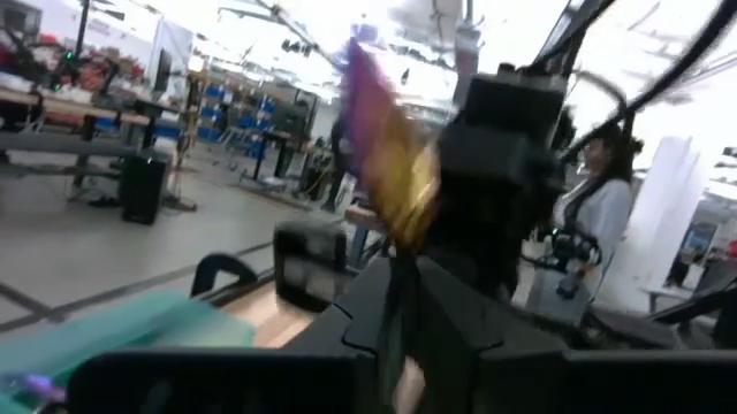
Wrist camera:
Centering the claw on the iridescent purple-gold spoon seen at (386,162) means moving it 0.6 cm to the left and 3.6 cm up.
